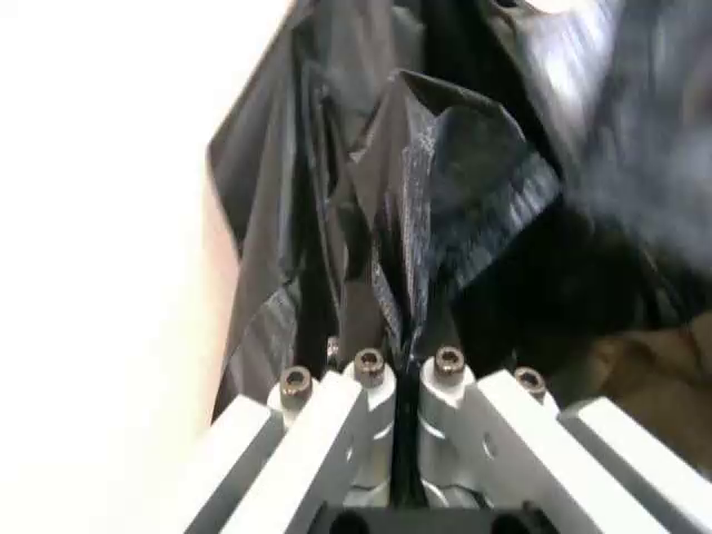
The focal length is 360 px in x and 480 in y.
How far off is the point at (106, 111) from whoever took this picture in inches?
Close to 7.9 inches.
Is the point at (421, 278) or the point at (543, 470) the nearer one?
The point at (543, 470) is the nearer one.
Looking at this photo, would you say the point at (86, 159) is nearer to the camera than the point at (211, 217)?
yes
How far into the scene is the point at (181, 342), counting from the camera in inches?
The depth is 9.7 inches.
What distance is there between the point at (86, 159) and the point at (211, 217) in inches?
Around 2.8 inches, point to point.
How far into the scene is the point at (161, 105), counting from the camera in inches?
It's about 8.3 inches away.
